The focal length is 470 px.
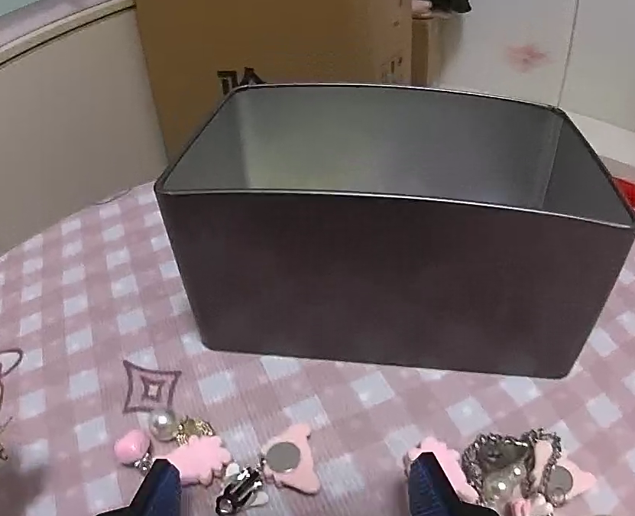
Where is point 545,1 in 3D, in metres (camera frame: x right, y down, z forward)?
(0.646, -0.770, 1.100)

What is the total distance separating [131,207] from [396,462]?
0.20 m

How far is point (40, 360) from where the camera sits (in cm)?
17.2

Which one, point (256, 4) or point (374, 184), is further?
point (256, 4)

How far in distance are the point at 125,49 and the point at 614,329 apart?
0.92 metres

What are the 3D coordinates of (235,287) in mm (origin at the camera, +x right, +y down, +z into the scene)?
(-26, 9, 150)

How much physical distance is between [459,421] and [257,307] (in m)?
0.08

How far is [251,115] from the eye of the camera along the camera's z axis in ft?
0.68

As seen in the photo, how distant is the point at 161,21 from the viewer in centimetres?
78.3

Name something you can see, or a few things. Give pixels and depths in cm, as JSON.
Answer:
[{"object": "pink charm", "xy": [293, 464], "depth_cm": 13.5}, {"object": "small metal clip", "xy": [238, 491], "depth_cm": 12.7}]

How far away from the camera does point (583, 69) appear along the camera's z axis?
1176mm

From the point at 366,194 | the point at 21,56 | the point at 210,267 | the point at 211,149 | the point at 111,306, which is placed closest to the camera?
the point at 366,194

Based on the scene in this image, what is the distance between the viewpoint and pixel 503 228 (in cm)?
12.1

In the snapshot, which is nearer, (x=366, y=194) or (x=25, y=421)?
(x=366, y=194)

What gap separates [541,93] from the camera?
128.1 centimetres

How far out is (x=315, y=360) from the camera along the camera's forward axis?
167 mm

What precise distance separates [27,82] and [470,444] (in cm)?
79.3

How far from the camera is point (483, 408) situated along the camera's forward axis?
0.15 meters
